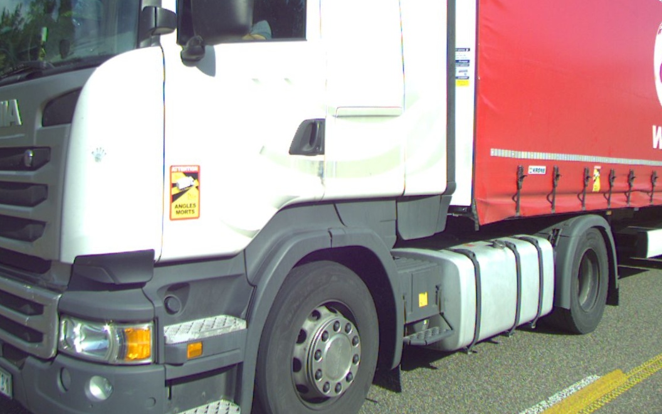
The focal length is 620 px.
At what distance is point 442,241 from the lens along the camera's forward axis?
16.1ft

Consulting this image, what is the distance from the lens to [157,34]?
2660 mm

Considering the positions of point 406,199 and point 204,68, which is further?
point 406,199

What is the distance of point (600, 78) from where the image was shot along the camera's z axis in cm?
615

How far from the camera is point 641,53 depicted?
6.99 metres

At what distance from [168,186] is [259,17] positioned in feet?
3.52

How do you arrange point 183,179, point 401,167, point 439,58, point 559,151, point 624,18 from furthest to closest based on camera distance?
point 624,18 → point 559,151 → point 439,58 → point 401,167 → point 183,179

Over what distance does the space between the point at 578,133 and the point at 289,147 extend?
11.4 ft

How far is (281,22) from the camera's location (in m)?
3.44

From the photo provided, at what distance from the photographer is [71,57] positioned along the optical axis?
2743mm

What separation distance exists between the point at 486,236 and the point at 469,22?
5.68 feet

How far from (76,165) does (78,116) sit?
0.29m

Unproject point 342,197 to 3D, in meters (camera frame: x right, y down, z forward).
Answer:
(0.05, -0.05, 3.58)

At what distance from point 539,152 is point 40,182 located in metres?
3.86

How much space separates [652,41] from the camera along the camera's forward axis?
7243 mm

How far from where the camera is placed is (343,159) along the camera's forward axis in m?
3.55

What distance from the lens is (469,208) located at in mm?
4662

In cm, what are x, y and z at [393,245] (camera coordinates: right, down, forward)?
(46, 28, 498)

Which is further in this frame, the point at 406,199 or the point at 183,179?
the point at 406,199

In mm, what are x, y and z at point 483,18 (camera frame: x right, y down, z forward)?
(1055, -1282, 4545)

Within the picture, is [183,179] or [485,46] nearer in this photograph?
[183,179]

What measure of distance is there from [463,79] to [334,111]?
4.94ft

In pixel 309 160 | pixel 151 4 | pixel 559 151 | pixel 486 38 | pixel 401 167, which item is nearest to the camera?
pixel 151 4
